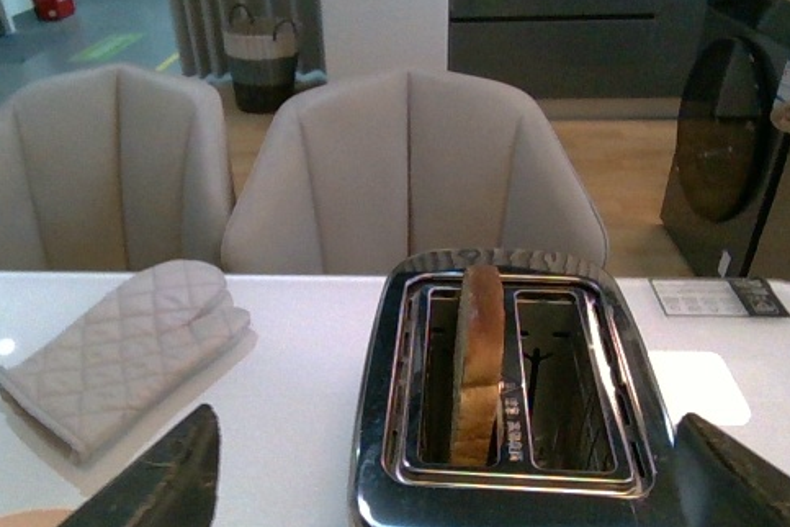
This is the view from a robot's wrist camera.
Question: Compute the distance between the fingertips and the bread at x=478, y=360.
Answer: Approx. 217 millimeters.

